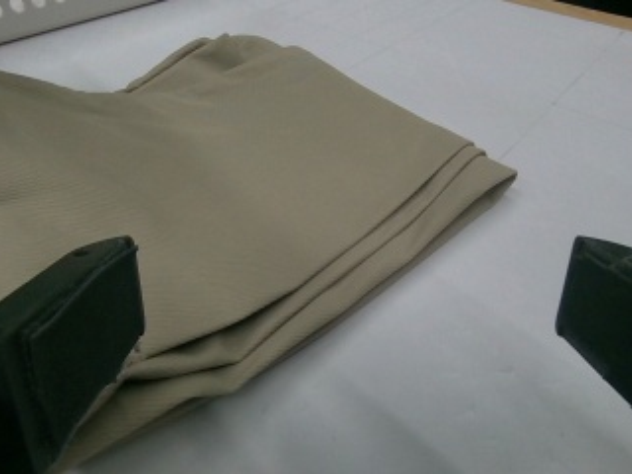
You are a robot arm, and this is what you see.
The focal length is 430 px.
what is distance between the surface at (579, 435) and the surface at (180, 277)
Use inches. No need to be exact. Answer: 6 inches
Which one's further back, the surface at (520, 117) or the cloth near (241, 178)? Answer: The surface at (520, 117)
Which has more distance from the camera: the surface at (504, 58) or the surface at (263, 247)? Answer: The surface at (504, 58)
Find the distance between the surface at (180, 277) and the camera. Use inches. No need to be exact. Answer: 6 inches
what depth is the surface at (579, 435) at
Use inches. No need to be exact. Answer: 5 inches
